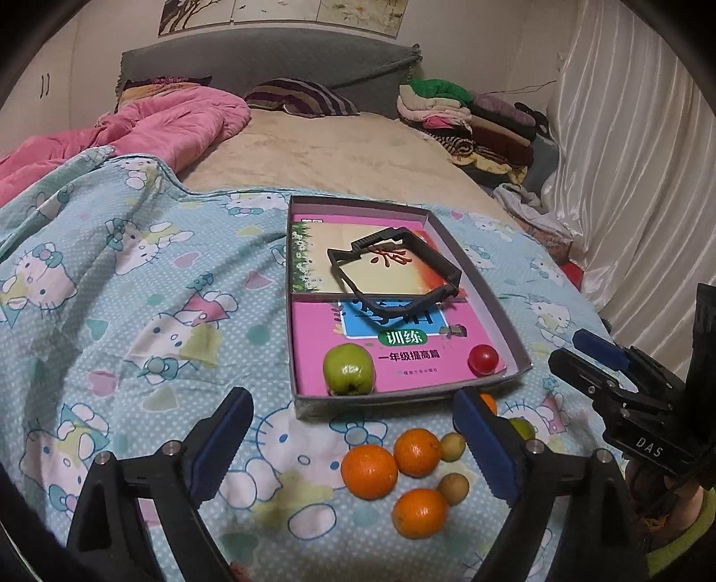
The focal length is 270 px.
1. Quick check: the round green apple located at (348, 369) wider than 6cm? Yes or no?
no
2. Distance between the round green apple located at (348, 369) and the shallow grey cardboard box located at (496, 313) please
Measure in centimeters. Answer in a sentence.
The vector from the round green apple located at (348, 369) to the shallow grey cardboard box located at (496, 313) has a length of 20.0cm.
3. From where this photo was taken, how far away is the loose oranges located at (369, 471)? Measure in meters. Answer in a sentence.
The z-distance from the camera to the loose oranges located at (369, 471) is 0.156m.
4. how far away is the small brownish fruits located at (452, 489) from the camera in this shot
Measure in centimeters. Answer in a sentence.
The z-distance from the camera to the small brownish fruits located at (452, 489) is 16.0cm.
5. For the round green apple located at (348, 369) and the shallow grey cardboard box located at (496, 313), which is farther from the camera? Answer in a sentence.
Measured from the camera, the farther of the round green apple located at (348, 369) and the shallow grey cardboard box located at (496, 313) is the shallow grey cardboard box.
